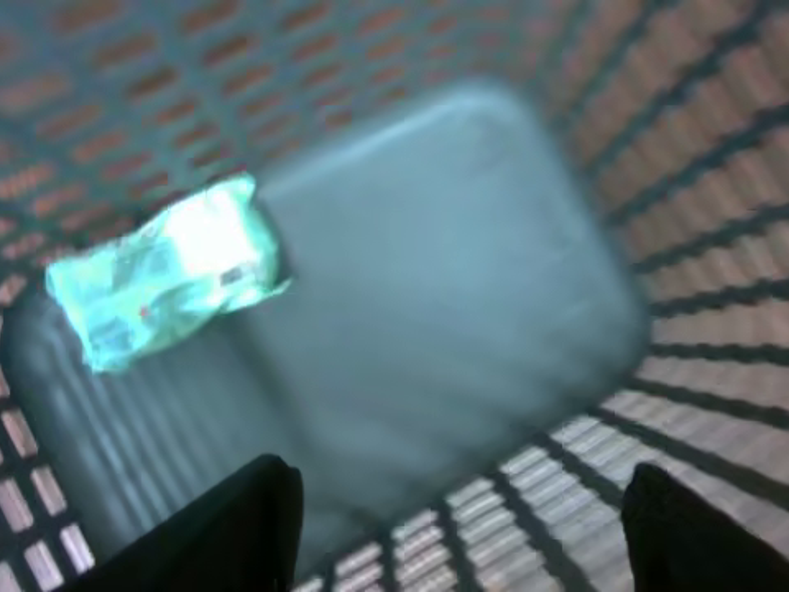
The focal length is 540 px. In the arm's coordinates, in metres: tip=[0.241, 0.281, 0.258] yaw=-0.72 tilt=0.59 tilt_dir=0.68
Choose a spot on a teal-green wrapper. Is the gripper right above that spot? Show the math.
Teal-green wrapper: at (170, 270)
Spot straight below the gripper: (411, 399)
Offset right in the image ≈ -0.140 m
Offset up in the image ≈ 0.072 m
Image right, in the arm's axes = (cos(yaw), sin(yaw)) = (cos(-0.72), sin(-0.72)) = (0.752, -0.659)
Image up, in the arm's axes = (-sin(yaw), cos(yaw)) = (0.659, 0.752)
Move = offset right × image right + offset up × image up = -0.140 × (0.752, -0.659) + 0.072 × (0.659, 0.752) = (-0.058, 0.146) m
Goal = tip + move = (0.241, 0.281) + (-0.058, 0.146) = (0.183, 0.427) m
Distance to move = √((-0.058)² + 0.146²) = 0.157 m
Lined up (within 0.02 m)? 0.157 ≥ 0.02, so no
